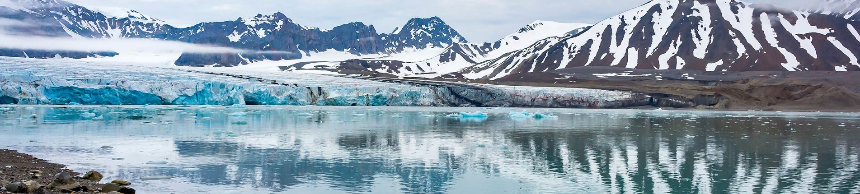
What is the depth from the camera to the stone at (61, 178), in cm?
871.1
